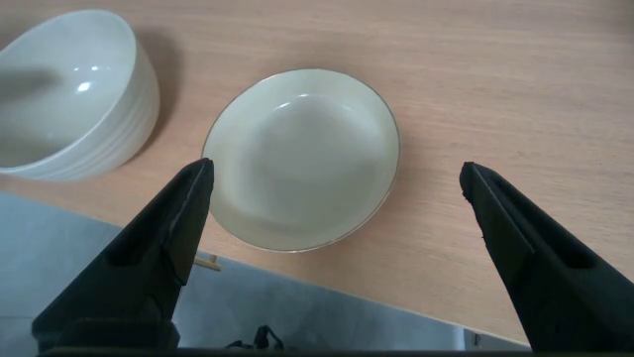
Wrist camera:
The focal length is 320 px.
Judging from the image, how far is the bowl at pixel [68, 94] from the dish at pixel [303, 158]? In mm, please.

230 mm

Which is farther from the spot the photo was taken from, the dish at pixel [303, 158] or the bowl at pixel [68, 94]?

the bowl

If I'm looking through this camera, how far away is point [349, 97]? In mm, please.

264 mm

If you measured from the camera, would point [20, 99] or point [362, 336] be closer?

point [20, 99]

camera to point [14, 159] distance pls
In mm, please.

251 mm

Tell me the distance between the camera and point [231, 94]. In mm, please.

301 mm

distance from camera to point [524, 85]? In mm, please.

257 mm

Depth reading at point [70, 43]? In mm, please.

283 mm

